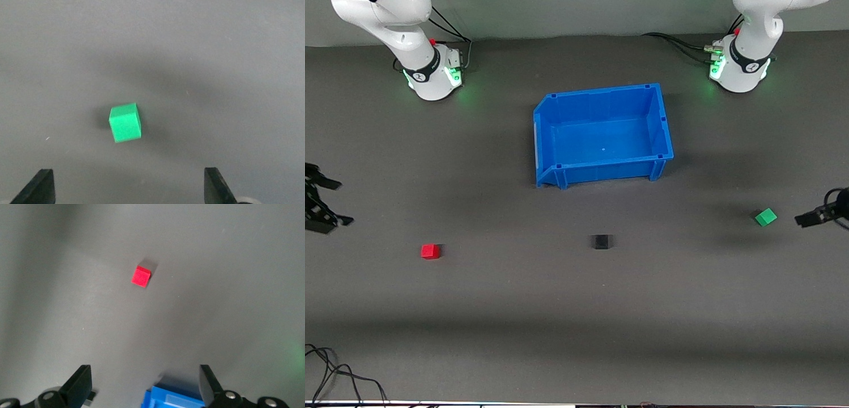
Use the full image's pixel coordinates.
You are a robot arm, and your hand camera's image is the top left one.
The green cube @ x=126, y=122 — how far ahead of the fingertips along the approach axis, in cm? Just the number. 16.4
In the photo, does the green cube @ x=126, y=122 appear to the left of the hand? Yes.
